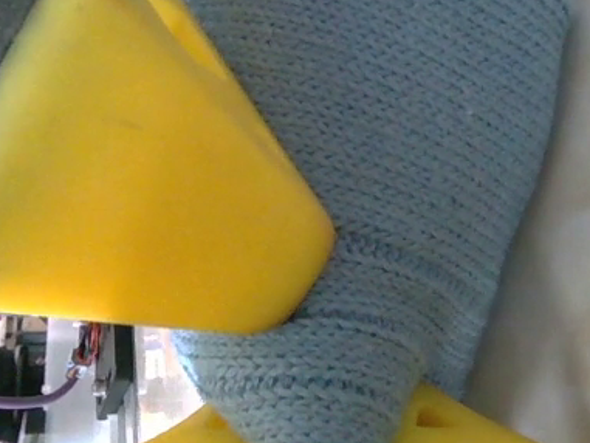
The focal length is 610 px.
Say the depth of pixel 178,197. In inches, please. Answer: 2.3 in
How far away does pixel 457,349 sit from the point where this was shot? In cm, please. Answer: 8.5 cm
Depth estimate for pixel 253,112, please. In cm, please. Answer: 6.6 cm
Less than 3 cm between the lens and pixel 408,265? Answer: No
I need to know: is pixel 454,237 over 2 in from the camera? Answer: Yes
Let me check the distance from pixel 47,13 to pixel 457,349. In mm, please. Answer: 66 mm
